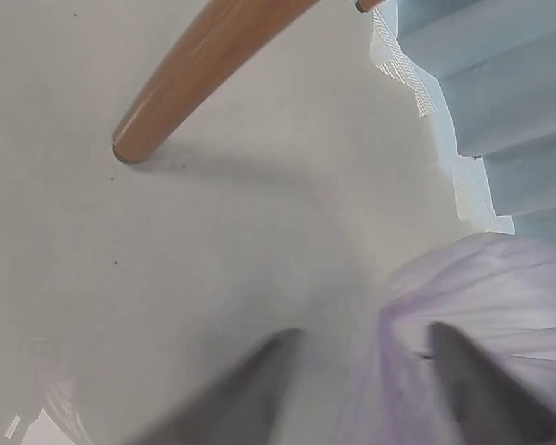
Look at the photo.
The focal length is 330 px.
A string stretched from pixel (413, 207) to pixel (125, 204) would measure 14 inches.
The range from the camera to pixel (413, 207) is 17 inches.
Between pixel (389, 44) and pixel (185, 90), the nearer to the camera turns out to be pixel (185, 90).
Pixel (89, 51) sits 8 inches from the camera.
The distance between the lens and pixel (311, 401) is 11 inches.
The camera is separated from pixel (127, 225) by 8 inches.
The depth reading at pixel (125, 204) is 8 inches.
